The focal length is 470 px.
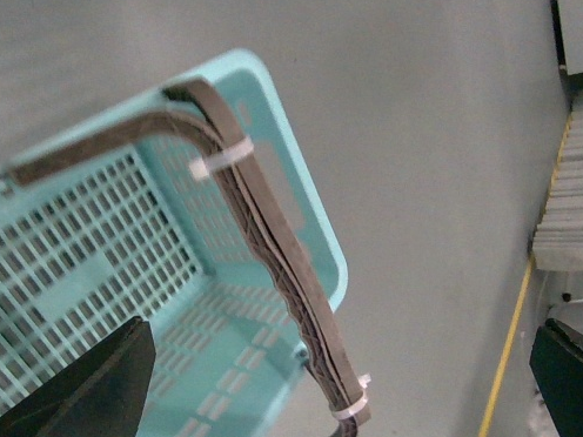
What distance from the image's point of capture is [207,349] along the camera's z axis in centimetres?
50.3

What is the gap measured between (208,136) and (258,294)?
1.132ft

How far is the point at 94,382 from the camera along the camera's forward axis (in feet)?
0.254

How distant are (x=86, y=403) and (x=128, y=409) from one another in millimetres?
15

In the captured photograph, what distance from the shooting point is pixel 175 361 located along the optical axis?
0.506 metres

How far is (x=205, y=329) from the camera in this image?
1.727 feet

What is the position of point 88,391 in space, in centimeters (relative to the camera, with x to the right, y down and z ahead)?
(-3.3, 2.8, 7.6)

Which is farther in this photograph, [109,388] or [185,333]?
[185,333]

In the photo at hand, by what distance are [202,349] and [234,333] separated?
1.53 inches

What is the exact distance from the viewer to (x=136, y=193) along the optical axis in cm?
52.1

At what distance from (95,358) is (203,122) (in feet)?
0.506

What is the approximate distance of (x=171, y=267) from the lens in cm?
55.5

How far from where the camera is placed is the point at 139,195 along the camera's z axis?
1.717 ft

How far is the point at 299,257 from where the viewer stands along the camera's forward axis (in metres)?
0.236

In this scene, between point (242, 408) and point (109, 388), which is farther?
point (242, 408)

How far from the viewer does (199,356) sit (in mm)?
498

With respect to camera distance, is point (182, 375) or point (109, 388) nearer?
point (109, 388)

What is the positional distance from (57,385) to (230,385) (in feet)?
1.292

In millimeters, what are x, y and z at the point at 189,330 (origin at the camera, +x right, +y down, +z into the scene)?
(-116, 129, 534)

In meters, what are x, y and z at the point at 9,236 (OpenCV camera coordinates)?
(-0.257, 0.017, 0.428)

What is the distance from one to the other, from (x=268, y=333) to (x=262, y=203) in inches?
11.41
